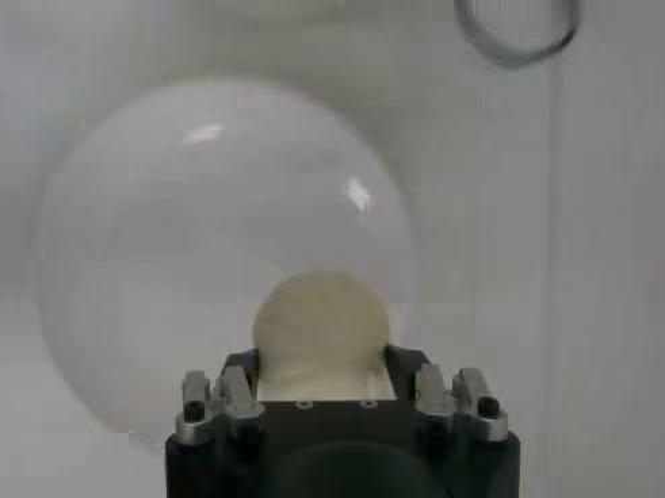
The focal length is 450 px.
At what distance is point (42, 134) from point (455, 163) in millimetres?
365

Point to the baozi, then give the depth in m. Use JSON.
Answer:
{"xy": [320, 329], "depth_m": 0.220}

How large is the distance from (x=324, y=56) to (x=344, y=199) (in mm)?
131

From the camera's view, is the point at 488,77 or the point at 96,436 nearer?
the point at 96,436

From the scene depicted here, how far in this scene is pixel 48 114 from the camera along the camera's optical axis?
1.071 feet

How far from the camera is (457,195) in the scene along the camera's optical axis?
1.491 feet

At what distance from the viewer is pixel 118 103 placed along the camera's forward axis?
1.129ft

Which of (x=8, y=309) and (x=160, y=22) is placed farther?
(x=160, y=22)

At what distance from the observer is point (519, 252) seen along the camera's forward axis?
0.48m

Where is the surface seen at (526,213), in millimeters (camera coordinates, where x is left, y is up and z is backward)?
(-204, 38, -484)

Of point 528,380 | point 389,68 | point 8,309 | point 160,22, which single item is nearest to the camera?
point 8,309

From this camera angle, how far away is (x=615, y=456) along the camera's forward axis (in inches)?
20.88

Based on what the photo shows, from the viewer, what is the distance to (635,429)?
539mm

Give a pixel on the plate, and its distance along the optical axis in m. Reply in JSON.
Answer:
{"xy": [140, 217], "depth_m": 0.345}

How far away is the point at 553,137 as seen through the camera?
1.621ft

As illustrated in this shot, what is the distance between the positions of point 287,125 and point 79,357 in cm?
25.0

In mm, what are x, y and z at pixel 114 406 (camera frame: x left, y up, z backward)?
(172, -124, -338)

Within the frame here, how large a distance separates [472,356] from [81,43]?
17.75 inches

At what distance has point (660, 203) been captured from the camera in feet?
1.78
